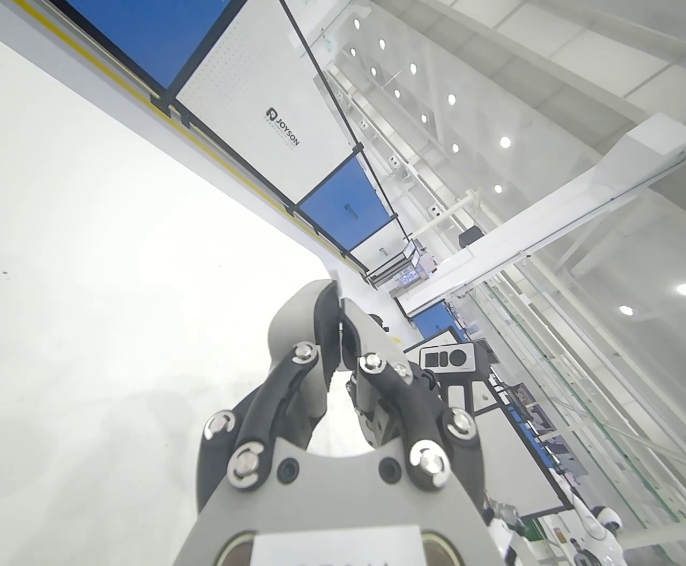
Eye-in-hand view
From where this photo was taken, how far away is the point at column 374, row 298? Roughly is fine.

375 cm.

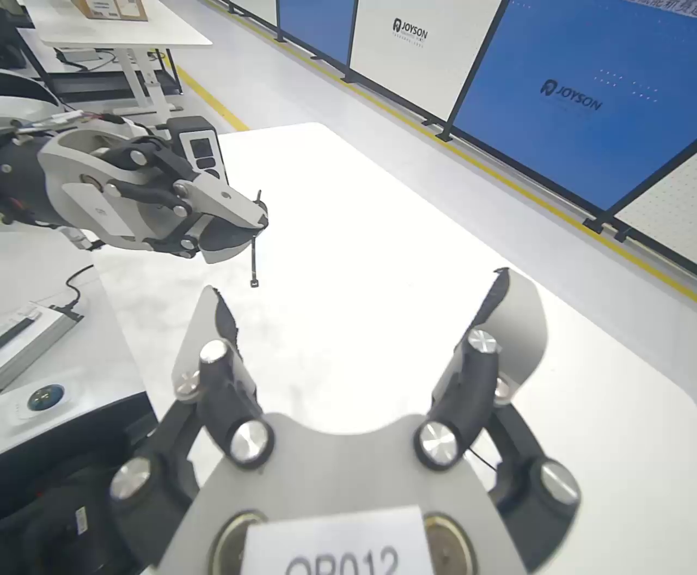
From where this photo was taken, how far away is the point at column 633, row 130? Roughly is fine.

141 cm.

